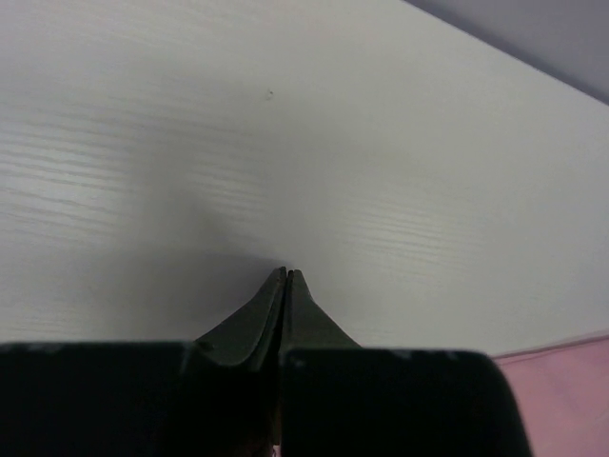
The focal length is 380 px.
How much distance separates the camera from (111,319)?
0.131 m

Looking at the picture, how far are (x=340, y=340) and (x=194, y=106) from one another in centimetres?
9.6

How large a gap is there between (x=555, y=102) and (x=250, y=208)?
0.546 feet

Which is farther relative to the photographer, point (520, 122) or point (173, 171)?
point (520, 122)

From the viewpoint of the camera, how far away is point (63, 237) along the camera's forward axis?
0.122m

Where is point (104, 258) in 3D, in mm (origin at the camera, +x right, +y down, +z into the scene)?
(-68, 9, 127)

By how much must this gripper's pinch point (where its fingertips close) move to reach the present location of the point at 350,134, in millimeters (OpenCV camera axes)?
(25, -57, 3)

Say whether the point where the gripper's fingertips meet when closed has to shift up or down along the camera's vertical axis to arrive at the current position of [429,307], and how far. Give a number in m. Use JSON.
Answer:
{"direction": "down", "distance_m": 0.019}

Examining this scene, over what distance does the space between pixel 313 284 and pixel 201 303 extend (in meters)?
0.046

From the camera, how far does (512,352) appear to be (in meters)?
0.207

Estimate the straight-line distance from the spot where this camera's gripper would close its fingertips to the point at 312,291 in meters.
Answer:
0.014

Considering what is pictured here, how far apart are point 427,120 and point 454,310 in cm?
9.4

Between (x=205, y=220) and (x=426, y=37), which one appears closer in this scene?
(x=205, y=220)

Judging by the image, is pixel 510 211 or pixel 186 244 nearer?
pixel 186 244

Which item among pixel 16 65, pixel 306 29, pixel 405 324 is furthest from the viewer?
pixel 405 324

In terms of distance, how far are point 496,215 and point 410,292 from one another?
0.199 feet

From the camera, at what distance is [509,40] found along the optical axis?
0.543 ft

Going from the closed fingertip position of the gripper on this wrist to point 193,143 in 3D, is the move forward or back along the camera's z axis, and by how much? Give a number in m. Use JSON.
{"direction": "back", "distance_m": 0.018}

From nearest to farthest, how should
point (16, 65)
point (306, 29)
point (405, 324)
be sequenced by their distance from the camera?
point (16, 65) < point (306, 29) < point (405, 324)

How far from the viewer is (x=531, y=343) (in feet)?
0.695

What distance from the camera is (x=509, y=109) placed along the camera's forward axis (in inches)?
7.07

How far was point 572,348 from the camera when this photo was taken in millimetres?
226

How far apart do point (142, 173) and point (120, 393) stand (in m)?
0.110

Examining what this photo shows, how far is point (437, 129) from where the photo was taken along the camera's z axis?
166mm

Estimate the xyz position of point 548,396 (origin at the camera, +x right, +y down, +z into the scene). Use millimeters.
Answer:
(150, 99, 225)

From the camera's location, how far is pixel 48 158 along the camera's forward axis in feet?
0.384

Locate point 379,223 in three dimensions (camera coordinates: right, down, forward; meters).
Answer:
(0.033, -0.004, 0.164)
